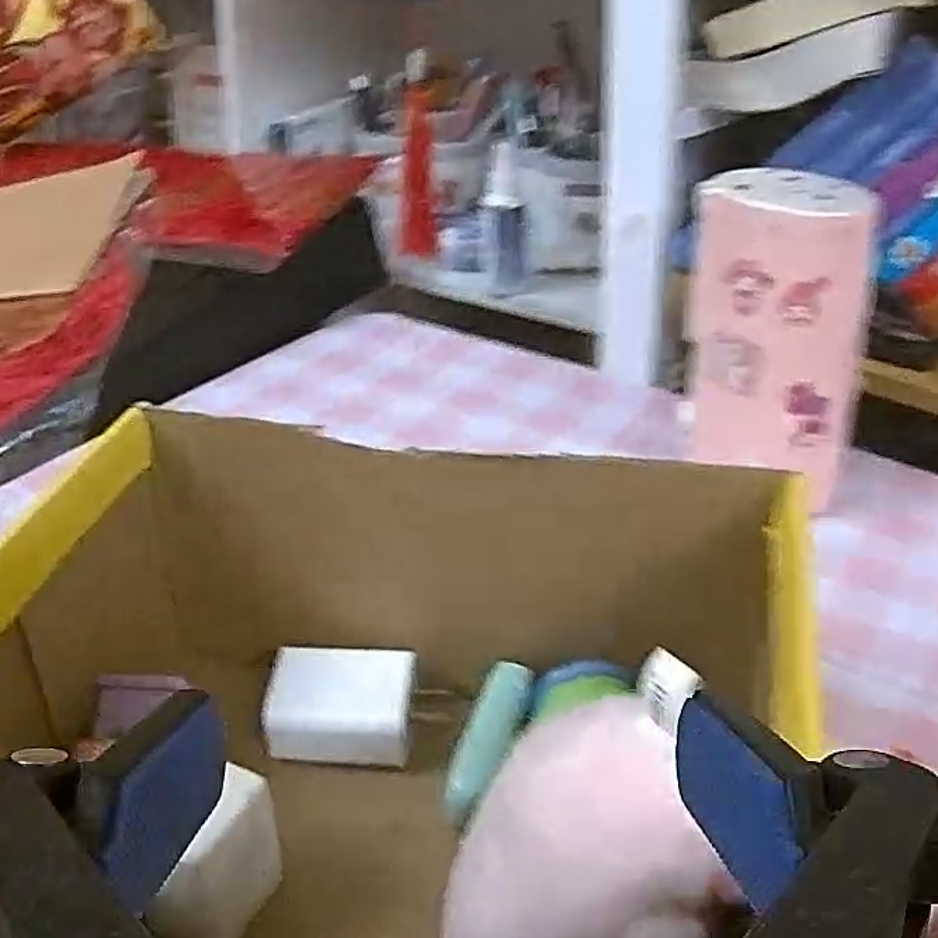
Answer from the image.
Question: After a 180-degree roll of the camera about its lens axis, is the pink plush toy pictured to the left or right of the white charger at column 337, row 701?
Answer: left

Question: Which way would a fan aimed from the white charger at the pink plush toy push the air, right or left as seen by the camera?
Answer: right

Question: If the true camera distance of the pink plush toy were mistakenly recorded as the distance of the white charger, would the recorded value for the white charger be too high or too low?
Answer: too low

Question: To focus on the white charger instead of the pink plush toy, should a photographer set the lens farther or nearer?
Answer: farther

